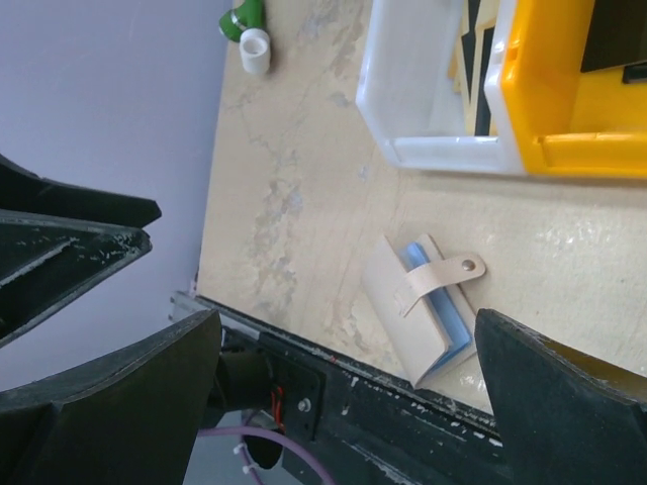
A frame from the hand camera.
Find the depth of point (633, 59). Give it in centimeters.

25 cm

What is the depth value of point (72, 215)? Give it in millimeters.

294 mm

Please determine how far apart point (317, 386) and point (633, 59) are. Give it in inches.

14 in

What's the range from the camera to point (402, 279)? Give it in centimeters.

33 cm

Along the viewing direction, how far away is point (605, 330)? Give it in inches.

10 in

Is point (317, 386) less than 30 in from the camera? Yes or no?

Yes

